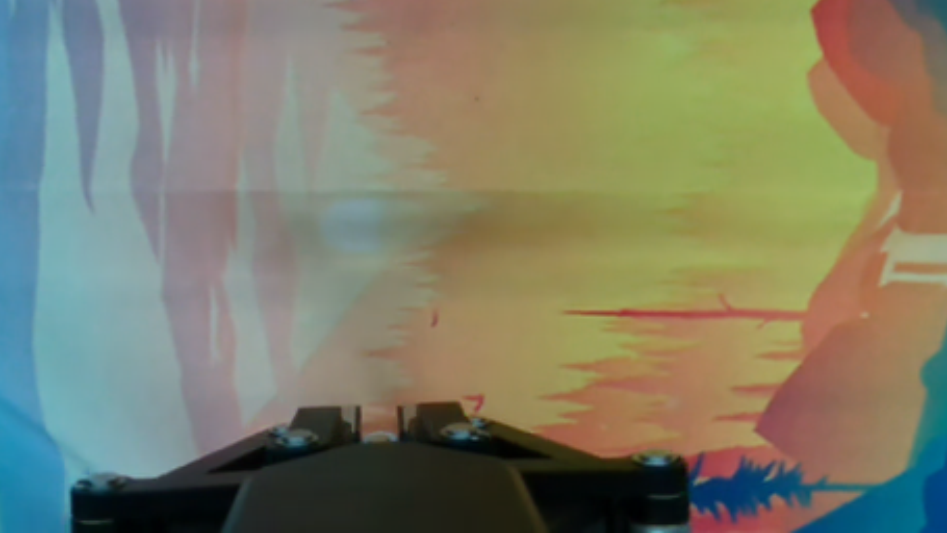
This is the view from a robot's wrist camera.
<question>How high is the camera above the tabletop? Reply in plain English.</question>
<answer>The camera is at 0.251 meters.</answer>
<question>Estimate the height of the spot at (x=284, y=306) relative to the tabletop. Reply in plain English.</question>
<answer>Its height is 0.000 meters.</answer>
